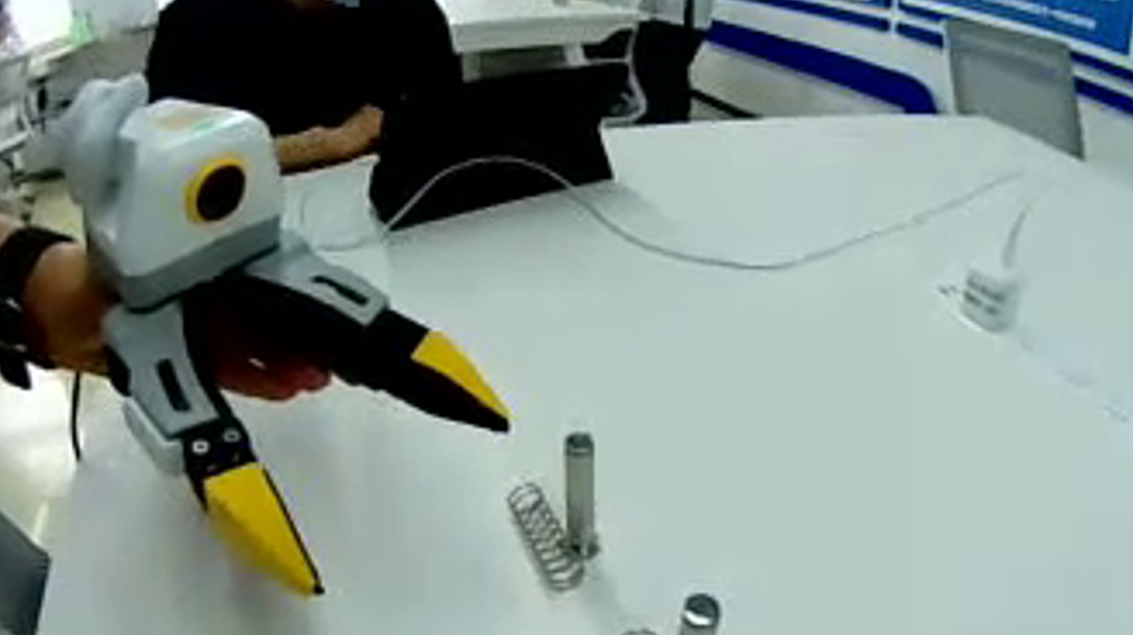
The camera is 22.8 cm above the tabletop.
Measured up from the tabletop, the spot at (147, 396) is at 10.0 cm.
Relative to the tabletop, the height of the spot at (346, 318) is 9.3 cm.
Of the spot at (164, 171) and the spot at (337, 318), the spot at (337, 318) is lower.
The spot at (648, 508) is 0.0 cm above the tabletop.
